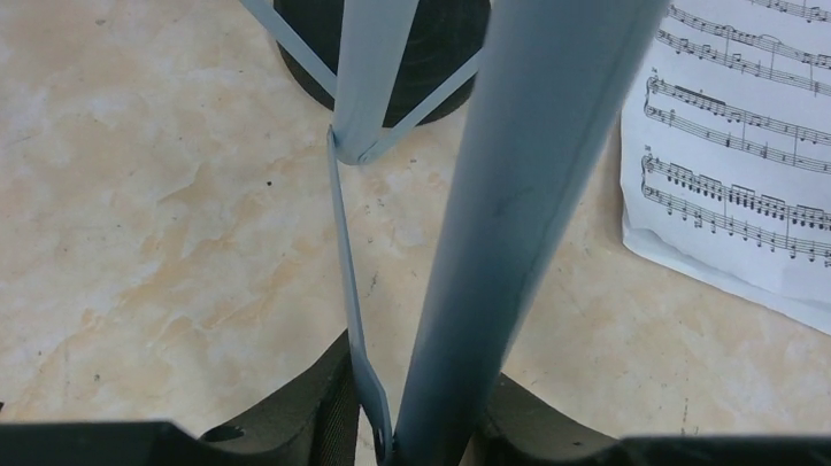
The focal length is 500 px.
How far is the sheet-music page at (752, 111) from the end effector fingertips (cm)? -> 27.7 centimetres
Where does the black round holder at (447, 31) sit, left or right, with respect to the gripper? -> right
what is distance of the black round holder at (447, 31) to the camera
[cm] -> 24.2 centimetres
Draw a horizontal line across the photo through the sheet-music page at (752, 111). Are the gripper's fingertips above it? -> no
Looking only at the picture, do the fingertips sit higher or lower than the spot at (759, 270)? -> lower
